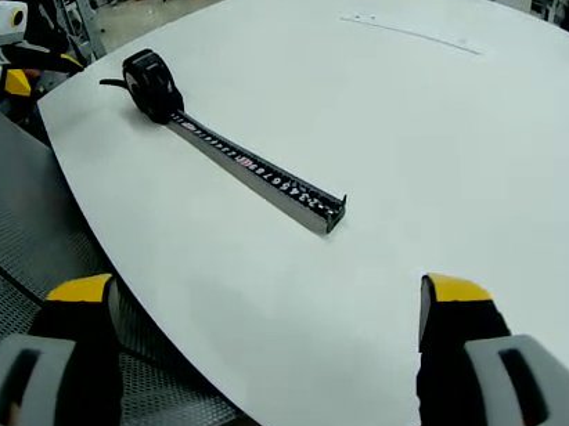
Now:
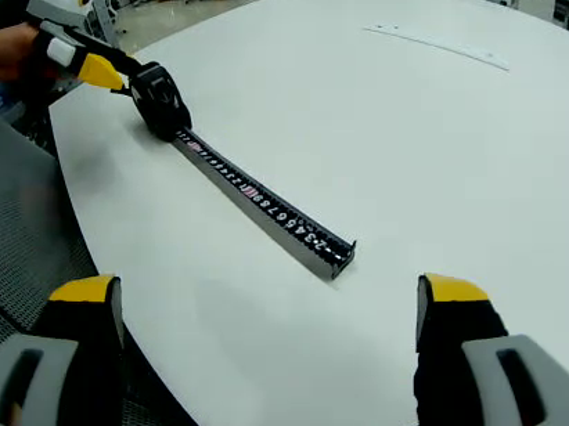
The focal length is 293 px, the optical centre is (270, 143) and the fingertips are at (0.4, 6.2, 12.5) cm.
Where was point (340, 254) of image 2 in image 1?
[332, 209]
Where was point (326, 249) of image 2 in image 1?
[318, 206]
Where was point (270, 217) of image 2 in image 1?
[266, 182]
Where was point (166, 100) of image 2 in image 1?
[161, 84]
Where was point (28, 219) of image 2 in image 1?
[29, 200]
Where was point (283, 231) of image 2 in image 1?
[278, 193]
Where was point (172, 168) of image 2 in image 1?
[168, 148]
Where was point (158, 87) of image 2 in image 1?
[153, 72]
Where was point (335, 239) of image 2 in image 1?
[327, 197]
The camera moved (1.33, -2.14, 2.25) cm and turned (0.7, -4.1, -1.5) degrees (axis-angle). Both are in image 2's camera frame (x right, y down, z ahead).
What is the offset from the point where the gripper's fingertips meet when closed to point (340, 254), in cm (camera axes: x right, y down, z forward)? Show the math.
Match in image 1: (332, 209)
Lens distortion: too large to triangulate
Depth ≈ 18.5 cm
Right of the camera ≈ 4.7 cm
Down from the camera ≈ 7.6 cm
Offset = (right, down, depth) - fingertips = (4.7, 7.6, 18.5) - (0.4, 6.2, 12.5) = (4.3, 1.4, 6.0) cm
Between the fingers? no
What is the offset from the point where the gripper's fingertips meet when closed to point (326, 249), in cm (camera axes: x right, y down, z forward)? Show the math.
Match in image 1: (318, 206)
Lens distortion: too large to triangulate
Depth ≈ 19.1 cm
Right of the camera ≈ 3.8 cm
Down from the camera ≈ 7.4 cm
Offset = (right, down, depth) - fingertips = (3.8, 7.4, 19.1) - (0.4, 6.2, 12.5) = (3.4, 1.2, 6.6) cm
Between the fingers? no
